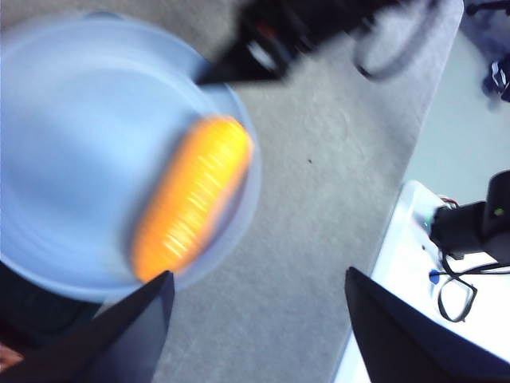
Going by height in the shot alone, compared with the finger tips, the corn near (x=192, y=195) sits higher.
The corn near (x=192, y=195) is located 18.5 cm from the end effector's fingertips.
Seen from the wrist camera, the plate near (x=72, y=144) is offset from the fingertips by 14.7 cm left.
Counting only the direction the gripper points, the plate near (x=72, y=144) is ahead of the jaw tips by 17.3 cm.
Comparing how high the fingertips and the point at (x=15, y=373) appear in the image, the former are higher.
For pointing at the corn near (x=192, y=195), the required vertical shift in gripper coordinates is down.
